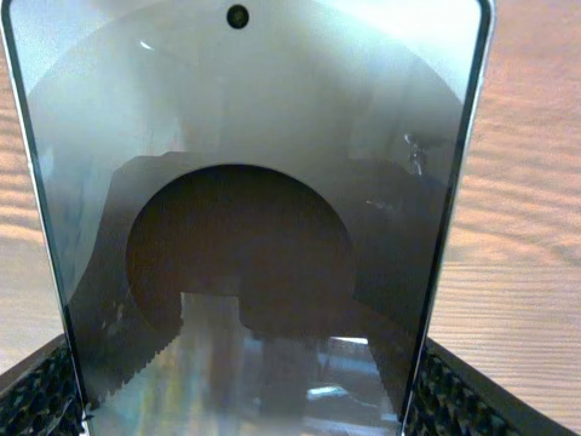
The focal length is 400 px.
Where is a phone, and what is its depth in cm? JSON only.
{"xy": [245, 126], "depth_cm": 7.1}
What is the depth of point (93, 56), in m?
0.067
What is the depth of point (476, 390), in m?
0.067
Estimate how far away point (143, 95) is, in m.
0.069
